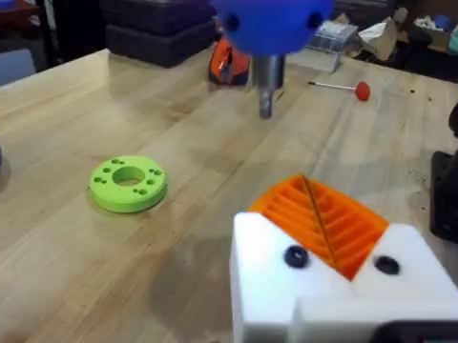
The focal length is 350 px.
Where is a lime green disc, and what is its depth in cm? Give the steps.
Position in the image: (129, 177)
Edges: (90, 184), (165, 184)
Size in the image = 165 − 90 = 75 px
True size ≈ 8.5 cm
Depth = focal length × true size / size in the image = 350 × 8.5 / 75 = 39.7 cm
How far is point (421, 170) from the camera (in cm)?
51.8
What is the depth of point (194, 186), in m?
0.440
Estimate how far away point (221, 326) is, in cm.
29.7
